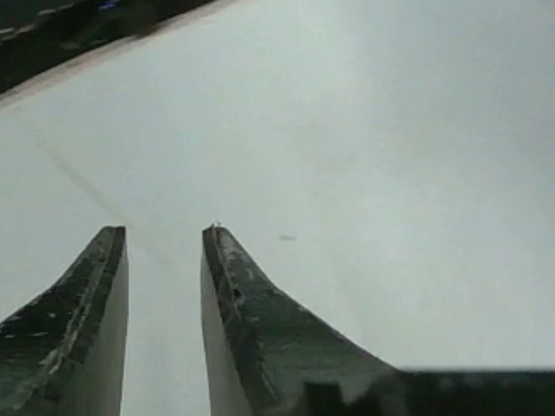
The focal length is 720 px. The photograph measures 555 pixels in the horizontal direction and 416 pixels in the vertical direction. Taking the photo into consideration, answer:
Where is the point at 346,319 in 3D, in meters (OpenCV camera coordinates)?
(0.025, 0.043, 0.289)

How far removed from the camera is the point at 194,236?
25.3cm

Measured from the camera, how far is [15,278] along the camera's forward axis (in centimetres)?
23.1

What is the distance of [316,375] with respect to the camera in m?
0.08

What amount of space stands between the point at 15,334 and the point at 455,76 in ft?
0.73

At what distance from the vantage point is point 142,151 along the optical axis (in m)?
0.24

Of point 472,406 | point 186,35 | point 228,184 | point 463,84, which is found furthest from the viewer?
point 463,84

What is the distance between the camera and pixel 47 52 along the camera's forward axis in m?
0.22

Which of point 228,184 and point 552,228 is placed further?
point 552,228

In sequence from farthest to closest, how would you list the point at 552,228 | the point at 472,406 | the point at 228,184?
the point at 552,228, the point at 228,184, the point at 472,406

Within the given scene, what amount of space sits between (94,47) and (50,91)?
0.02m

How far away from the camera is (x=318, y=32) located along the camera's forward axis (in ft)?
0.82

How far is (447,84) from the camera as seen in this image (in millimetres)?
276

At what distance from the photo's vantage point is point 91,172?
23.1 centimetres

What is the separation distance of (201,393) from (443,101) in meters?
0.14

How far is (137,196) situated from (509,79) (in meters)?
0.15

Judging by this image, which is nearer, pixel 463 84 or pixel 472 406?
pixel 472 406

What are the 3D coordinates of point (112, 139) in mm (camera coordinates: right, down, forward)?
(-54, -23, 231)

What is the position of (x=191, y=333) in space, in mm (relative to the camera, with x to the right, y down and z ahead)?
(-32, 45, 263)

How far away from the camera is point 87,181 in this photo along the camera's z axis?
0.759 feet

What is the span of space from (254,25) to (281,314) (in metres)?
0.16

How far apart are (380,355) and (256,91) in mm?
121

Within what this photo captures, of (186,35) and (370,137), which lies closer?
(186,35)
